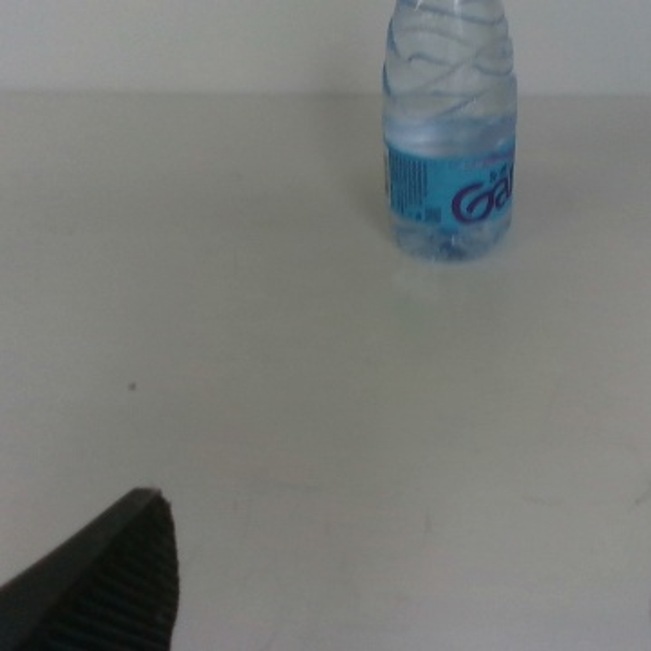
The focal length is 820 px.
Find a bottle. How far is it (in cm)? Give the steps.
Location: (449, 134)
Endpoints: (382, 130), (516, 130)
Span in the image = 516 - 382 = 134 px
Physical span ≈ 6.7 cm
Depth = focal length × physical span / span in the image = 820 × 6.7 / 134 = 41.0 cm
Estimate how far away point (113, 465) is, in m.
0.321
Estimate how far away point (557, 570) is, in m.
0.273
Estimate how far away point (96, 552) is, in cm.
9.3
